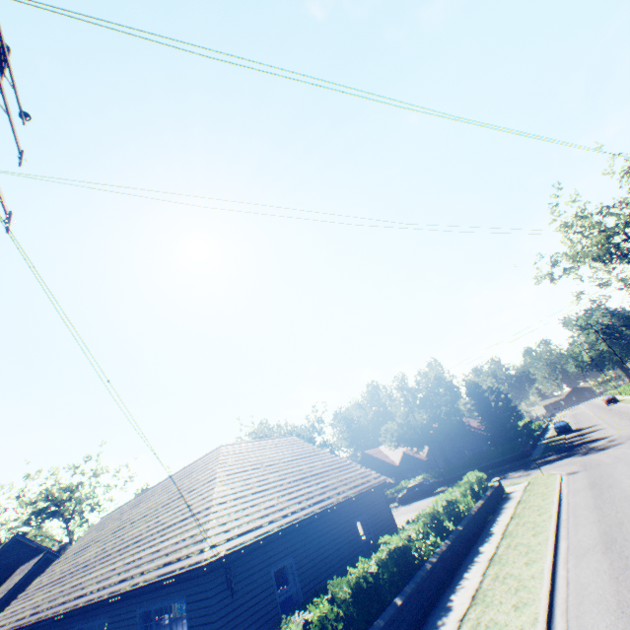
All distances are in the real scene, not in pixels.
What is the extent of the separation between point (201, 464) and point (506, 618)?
13.6 metres

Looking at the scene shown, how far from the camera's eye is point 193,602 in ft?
28.0

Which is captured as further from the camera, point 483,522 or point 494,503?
point 494,503

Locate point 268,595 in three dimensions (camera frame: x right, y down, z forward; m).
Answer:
(-1.37, 8.30, 9.26)

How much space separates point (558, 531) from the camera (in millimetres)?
11593

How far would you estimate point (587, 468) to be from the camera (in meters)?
19.1

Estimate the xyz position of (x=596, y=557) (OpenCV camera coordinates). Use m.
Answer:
(7.91, 6.84, 8.82)

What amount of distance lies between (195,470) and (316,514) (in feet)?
24.4

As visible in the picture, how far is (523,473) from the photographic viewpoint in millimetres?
25671

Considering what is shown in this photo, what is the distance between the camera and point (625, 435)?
24718 millimetres

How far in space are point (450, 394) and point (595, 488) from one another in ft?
89.8

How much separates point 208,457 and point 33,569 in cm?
2591

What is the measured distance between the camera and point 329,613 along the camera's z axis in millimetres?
7662

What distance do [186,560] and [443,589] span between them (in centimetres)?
824

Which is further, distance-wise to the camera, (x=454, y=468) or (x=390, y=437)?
(x=390, y=437)

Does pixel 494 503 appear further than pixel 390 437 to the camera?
No

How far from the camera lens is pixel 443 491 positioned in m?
33.7

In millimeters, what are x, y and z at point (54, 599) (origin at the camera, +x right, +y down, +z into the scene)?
(-12130, 13340, 14607)

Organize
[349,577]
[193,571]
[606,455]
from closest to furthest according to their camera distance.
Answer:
[193,571] → [349,577] → [606,455]

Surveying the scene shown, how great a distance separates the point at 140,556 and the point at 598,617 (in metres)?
13.7

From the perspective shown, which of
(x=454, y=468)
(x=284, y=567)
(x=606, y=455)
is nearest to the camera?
(x=284, y=567)

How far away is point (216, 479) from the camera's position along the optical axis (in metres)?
12.9

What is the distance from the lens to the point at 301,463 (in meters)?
16.3
